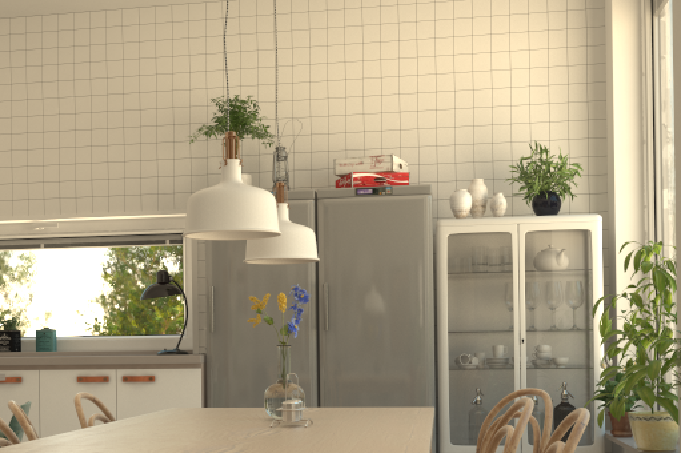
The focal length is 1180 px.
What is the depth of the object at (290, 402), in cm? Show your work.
Edges: (290, 372), (289, 426)
True size ~ 14.2 cm
Apparent size = sqrt((290 - 289)**2 + (426 - 372)**2) = 54 px
Distance = focal length * true size / apparent size = 1180 * 14.2 / 54 = 310.3 cm
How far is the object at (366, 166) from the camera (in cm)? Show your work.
Edges: (334, 166), (406, 162)
True size ~ 37.5 cm
Apparent size = sqrt((406 - 334)**2 + (166 - 162)**2) = 72 px
Distance = focal length * true size / apparent size = 1180 * 37.5 / 72 = 614.6 cm
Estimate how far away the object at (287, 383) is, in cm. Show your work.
Edges: (294, 284), (293, 423)
True size ~ 39.8 cm
Apparent size = sqrt((294 - 293)**2 + (423 - 284)**2) = 139 px
Distance = focal length * true size / apparent size = 1180 * 39.8 / 139 = 337.9 cm
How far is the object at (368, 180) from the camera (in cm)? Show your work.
Edges: (335, 180), (409, 178)
True size ~ 38.5 cm
Apparent size = sqrt((409 - 335)**2 + (180 - 178)**2) = 74 px
Distance = focal length * true size / apparent size = 1180 * 38.5 / 74 = 613.9 cm
